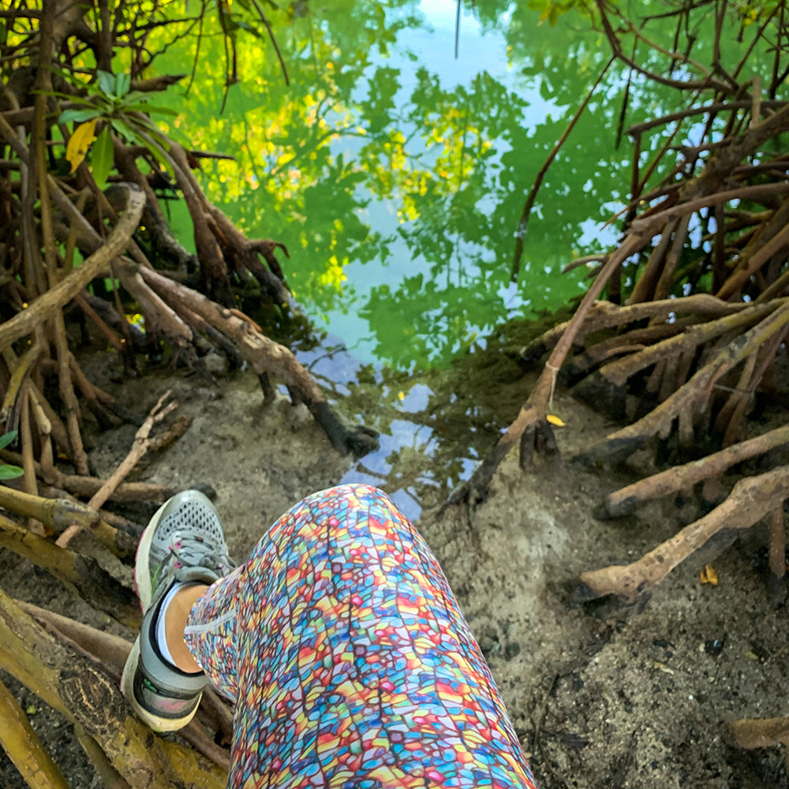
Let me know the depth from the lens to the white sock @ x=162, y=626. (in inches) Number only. 32.4
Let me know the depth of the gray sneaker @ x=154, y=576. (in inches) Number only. 35.5
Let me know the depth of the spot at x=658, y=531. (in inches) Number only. 44.3
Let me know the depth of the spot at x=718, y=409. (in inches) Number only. 48.1
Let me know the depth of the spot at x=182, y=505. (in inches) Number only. 38.5
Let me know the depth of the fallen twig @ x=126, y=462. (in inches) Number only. 44.2
